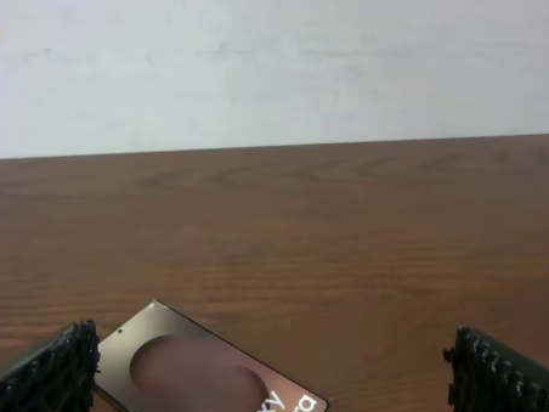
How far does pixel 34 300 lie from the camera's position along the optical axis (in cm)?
33.5

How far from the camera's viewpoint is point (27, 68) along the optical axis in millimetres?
519

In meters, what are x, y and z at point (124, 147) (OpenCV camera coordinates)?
(-0.224, -0.087, 0.596)

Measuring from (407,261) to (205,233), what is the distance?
0.693 ft

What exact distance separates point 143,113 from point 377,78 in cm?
35.9

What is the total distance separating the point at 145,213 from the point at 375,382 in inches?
12.19

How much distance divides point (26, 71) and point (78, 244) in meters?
0.276

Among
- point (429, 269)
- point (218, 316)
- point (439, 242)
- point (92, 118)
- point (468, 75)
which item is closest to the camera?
point (218, 316)

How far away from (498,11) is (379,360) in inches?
23.00

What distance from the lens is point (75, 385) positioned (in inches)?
3.34

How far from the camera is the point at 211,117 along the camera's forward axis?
0.598m

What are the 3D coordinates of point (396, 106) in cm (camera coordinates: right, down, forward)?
(20.2, -16.5, 64.9)

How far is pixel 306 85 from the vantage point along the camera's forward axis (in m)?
0.602

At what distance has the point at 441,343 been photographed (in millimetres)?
306

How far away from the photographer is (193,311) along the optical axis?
0.330 meters

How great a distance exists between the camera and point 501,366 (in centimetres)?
7.3

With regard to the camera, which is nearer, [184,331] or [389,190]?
[184,331]

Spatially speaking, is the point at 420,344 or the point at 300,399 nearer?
the point at 300,399

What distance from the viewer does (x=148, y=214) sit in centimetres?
45.6

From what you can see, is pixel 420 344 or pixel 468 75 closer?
pixel 420 344

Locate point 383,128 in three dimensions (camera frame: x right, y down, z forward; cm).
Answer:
(18.4, -13.2, 66.6)

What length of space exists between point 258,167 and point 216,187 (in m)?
0.084

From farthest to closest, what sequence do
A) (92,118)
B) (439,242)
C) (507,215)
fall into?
(92,118), (507,215), (439,242)
